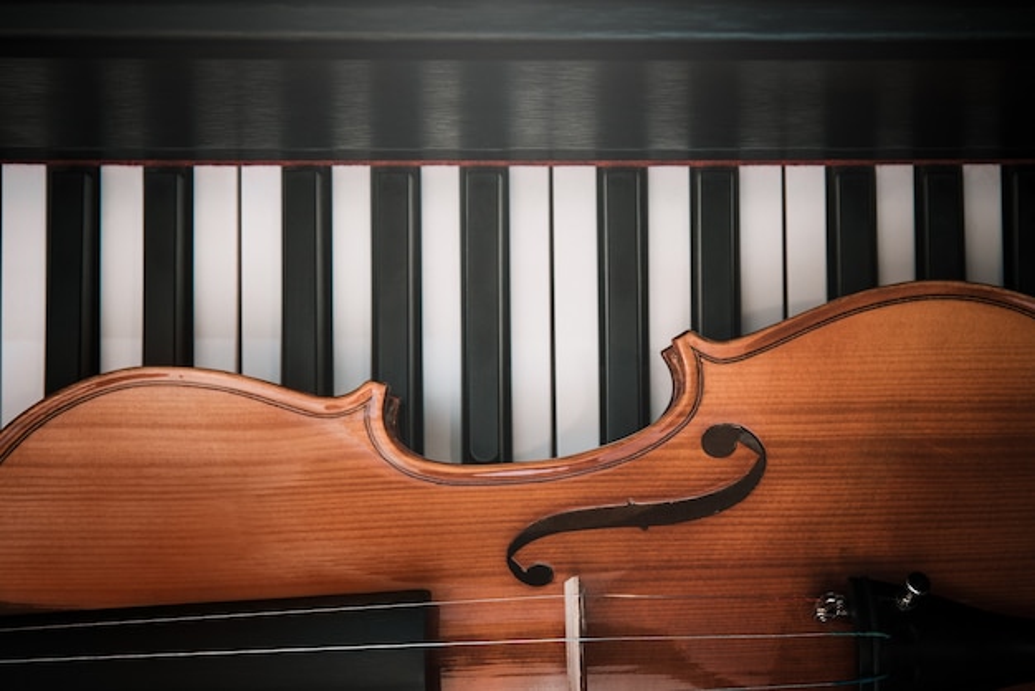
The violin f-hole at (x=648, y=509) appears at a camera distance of 15.4 in.
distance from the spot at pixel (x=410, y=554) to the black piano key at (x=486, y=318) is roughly 3.0 in
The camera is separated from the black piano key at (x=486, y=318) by 16.7 in.
